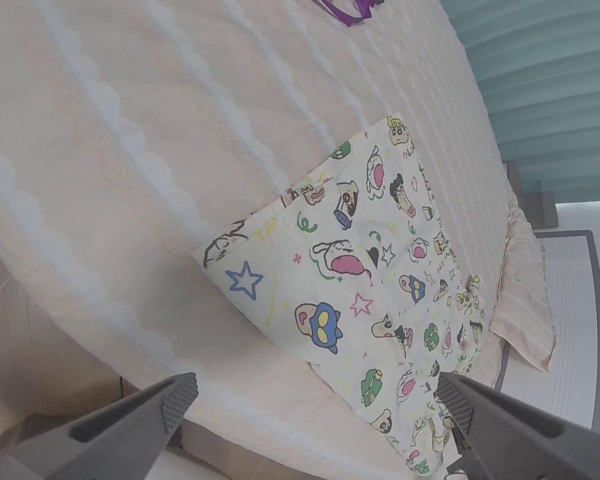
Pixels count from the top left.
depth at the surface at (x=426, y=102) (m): 0.434
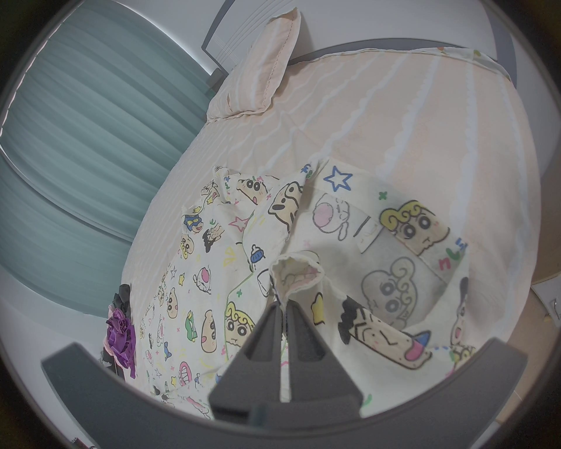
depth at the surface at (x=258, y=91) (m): 0.347
